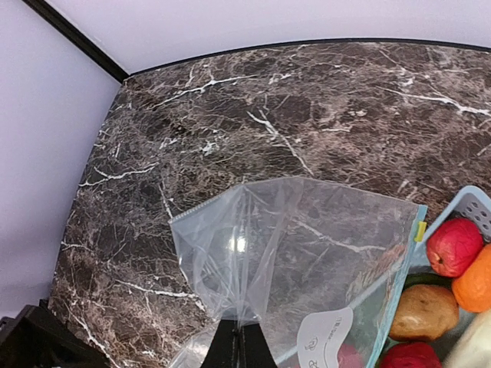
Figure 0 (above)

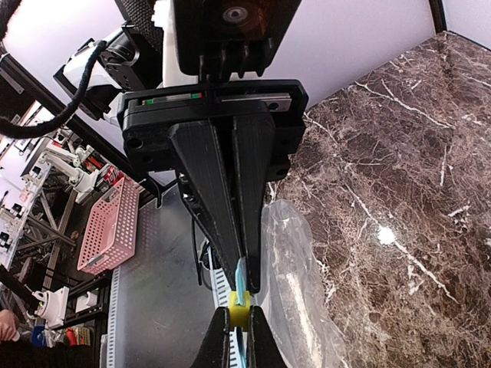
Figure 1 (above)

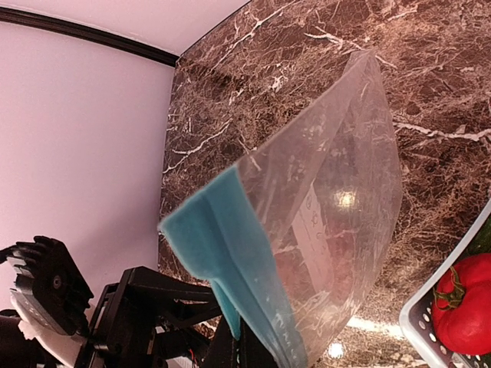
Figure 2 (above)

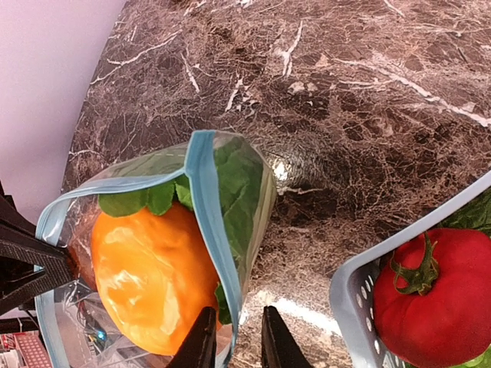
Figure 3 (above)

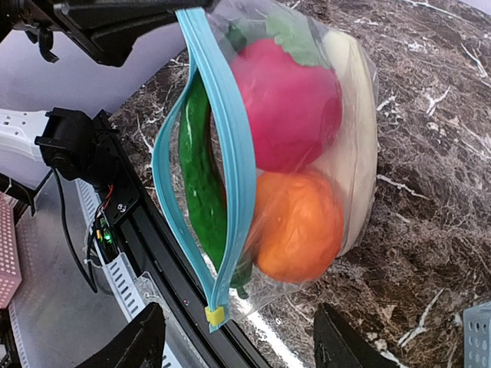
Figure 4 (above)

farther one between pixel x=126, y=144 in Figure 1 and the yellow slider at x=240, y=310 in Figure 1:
pixel x=126, y=144 in Figure 1
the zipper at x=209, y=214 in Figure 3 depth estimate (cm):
8.4
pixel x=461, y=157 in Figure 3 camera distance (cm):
14.8
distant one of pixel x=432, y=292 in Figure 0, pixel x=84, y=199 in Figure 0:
pixel x=84, y=199 in Figure 0
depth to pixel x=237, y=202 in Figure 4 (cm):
10.4
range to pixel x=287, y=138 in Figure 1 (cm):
15.2
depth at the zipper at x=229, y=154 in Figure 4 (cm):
9.8
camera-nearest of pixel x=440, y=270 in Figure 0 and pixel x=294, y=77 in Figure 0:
pixel x=440, y=270 in Figure 0
